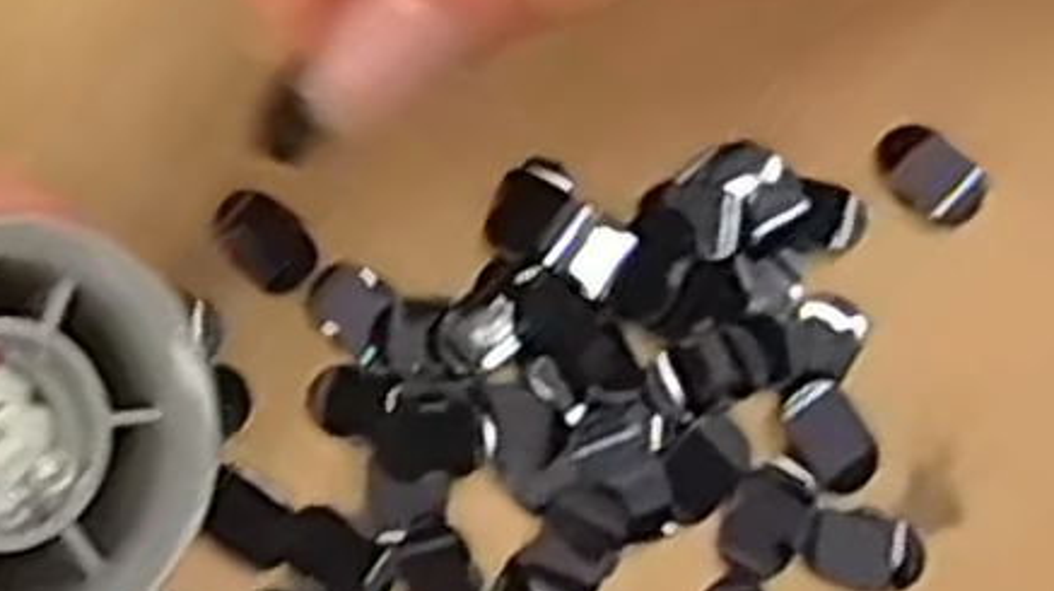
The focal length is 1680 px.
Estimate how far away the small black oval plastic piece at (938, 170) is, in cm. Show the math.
Endpoints: (882, 136), (975, 217)
True span ≈ 2.2 cm
Span in the image = √((975 - 882)² + (217 - 136)²) = 123 px
Depth = focal length · true span / span in the image = 1680 · 2.2 / 123 = 30.0 cm
